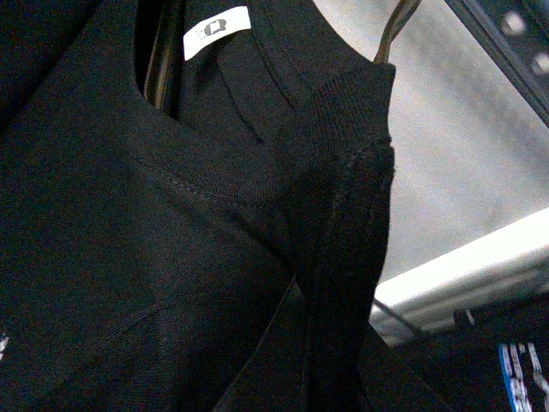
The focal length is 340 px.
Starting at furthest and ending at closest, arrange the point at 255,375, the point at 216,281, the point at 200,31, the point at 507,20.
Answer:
1. the point at 507,20
2. the point at 200,31
3. the point at 216,281
4. the point at 255,375

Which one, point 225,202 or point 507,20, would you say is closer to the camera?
point 225,202

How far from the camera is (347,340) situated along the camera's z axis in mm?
66

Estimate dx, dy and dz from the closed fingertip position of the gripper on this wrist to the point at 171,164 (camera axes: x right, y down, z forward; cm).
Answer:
(-4.5, -3.4, 1.2)

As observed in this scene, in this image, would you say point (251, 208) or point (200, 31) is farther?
point (200, 31)

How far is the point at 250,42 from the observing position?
123mm

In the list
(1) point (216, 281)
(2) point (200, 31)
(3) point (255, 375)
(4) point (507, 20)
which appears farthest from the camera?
(4) point (507, 20)

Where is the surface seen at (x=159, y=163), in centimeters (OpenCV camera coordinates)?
(-3.8, -1.6, 11.5)

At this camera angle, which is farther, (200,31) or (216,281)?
(200,31)

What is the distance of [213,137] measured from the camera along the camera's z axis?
0.12 meters

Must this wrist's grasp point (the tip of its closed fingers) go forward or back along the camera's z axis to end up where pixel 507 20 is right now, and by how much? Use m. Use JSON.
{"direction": "forward", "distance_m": 0.205}

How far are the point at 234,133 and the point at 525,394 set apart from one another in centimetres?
97.2

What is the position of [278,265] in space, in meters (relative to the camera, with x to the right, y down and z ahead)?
(0.001, 0.016, 0.101)

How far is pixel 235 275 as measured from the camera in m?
0.10

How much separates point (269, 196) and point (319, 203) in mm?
35

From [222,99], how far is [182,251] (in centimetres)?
5.9

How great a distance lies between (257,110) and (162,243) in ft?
0.18

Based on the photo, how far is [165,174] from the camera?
0.11 m

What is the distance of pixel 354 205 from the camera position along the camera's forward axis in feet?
0.20

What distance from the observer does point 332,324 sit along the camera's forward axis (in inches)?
2.73

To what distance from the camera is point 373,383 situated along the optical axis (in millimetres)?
61

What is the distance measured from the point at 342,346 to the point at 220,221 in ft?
0.18

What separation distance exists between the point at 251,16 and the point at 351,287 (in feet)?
0.35

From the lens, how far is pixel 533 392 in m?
0.76

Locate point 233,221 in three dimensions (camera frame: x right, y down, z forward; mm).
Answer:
(-12, 3, 104)

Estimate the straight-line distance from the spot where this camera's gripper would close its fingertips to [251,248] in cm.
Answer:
1.9
